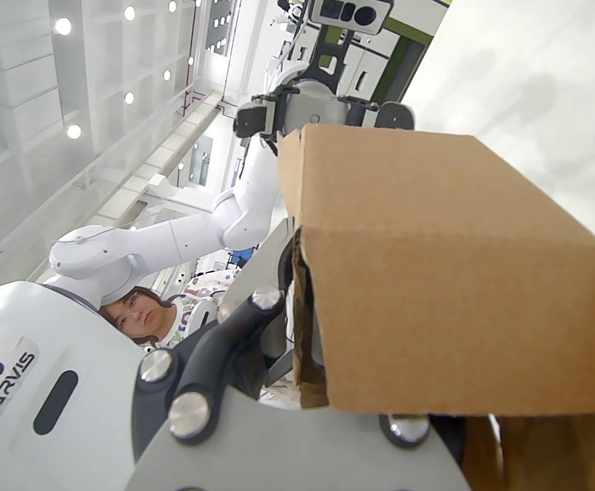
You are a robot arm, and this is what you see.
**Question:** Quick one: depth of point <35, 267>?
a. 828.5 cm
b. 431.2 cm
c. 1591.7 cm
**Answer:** b.

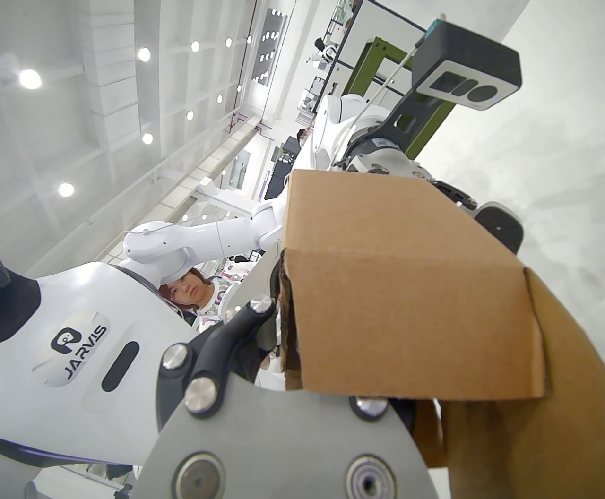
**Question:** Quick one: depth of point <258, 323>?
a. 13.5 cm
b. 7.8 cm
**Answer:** b.

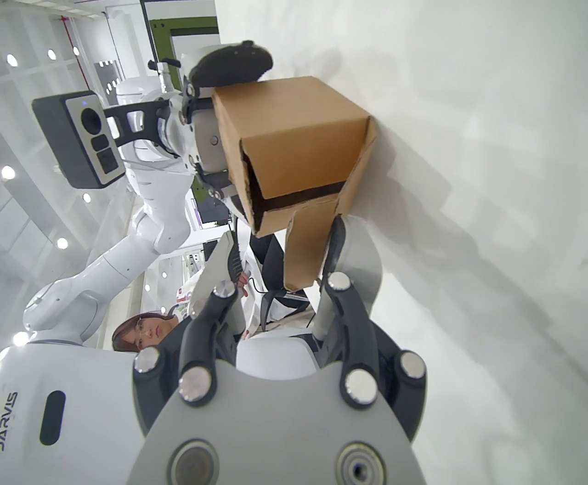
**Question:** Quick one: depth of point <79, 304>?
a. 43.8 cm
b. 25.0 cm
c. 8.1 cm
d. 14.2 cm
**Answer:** a.

